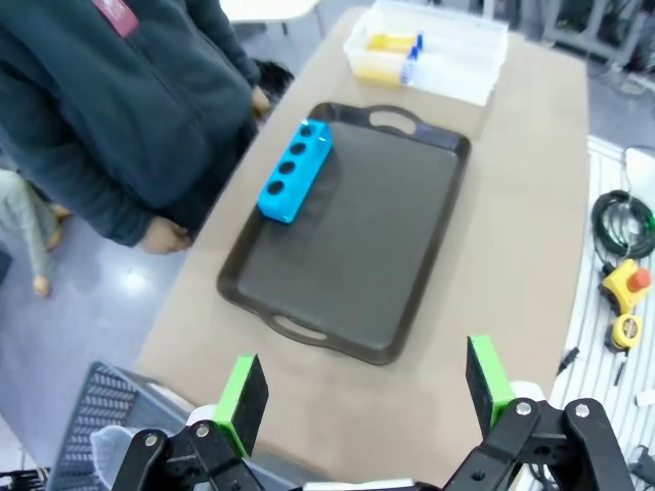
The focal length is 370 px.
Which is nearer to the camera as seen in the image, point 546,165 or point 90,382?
point 90,382

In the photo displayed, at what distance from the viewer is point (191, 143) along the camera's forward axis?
0.58 meters

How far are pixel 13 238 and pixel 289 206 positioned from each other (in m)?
2.63

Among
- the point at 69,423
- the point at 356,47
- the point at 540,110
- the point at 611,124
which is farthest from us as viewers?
the point at 611,124

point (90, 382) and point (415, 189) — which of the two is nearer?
point (90, 382)

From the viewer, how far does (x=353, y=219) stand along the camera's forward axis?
22.33 inches

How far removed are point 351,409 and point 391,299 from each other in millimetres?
162

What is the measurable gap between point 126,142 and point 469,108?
23.45 inches

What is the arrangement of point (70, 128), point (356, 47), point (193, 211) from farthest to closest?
point (193, 211) > point (356, 47) > point (70, 128)

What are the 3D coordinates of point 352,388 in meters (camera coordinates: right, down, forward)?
(0.031, 0.184, 0.476)

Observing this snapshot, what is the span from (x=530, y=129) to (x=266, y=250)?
20.32 inches

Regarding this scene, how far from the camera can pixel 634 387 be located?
495 mm

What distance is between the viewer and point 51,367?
1549mm

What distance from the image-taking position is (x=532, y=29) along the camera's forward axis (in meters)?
1.75

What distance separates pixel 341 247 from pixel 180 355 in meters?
0.30

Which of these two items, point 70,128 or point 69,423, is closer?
point 69,423

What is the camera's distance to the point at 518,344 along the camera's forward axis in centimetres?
45.9

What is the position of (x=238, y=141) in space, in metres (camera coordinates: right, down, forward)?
(-0.187, -0.227, 0.732)

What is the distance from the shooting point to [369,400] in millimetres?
465

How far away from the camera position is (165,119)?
52.4 cm

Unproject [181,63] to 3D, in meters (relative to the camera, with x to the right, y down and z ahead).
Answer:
(-0.238, -0.302, 0.515)

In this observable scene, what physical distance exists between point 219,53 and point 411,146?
1.313 feet

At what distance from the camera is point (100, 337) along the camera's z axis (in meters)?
1.57
